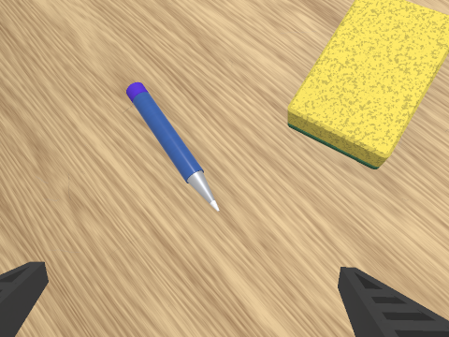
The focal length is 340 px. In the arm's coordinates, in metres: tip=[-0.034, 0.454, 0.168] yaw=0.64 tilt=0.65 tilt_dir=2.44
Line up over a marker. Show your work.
Marker: pixel (170, 140)
Going straight down, the gripper lands at: (246, 269)
Error right in the image ≈ -0.056 m
Error up in the image ≈ 0.090 m
Image right, in the arm's axes = (cos(yaw), sin(yaw)) = (cos(0.64), sin(0.64)) = (0.802, 0.597)
Image up, in the arm's axes = (-sin(yaw), cos(yaw)) = (-0.597, 0.802)
Move = error right × image right + error up × image up = -0.056 × (0.802, 0.597) + 0.090 × (-0.597, 0.802) = (-0.099, 0.039) m
Goal = tip + move = (-0.034, 0.454) + (-0.099, 0.039) = (-0.133, 0.493) m
Length of the move = √((-0.099)² + 0.039²) = 0.106 m
Lined up to begin with (within 0.02 m)? 0.106 ≥ 0.02, so no
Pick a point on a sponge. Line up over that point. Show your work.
Sponge: pixel (372, 78)
Going straight down, the gripper lands at: (246, 269)
Error right in the image ≈ 0.086 m
Error up in the image ≈ 0.122 m
Image right, in the arm's axes = (cos(yaw), sin(yaw)) = (cos(0.64), sin(0.64)) = (0.802, 0.597)
Image up, in the arm's axes = (-sin(yaw), cos(yaw)) = (-0.597, 0.802)
Move = error right × image right + error up × image up = 0.086 × (0.802, 0.597) + 0.122 × (-0.597, 0.802) = (-0.004, 0.149) m
Goal = tip + move = (-0.034, 0.454) + (-0.004, 0.149) = (-0.038, 0.603) m
Length of the move = √((-0.004)² + 0.149²) = 0.149 m
Lined up to begin with (within 0.02 m)? 0.149 ≥ 0.02, so no
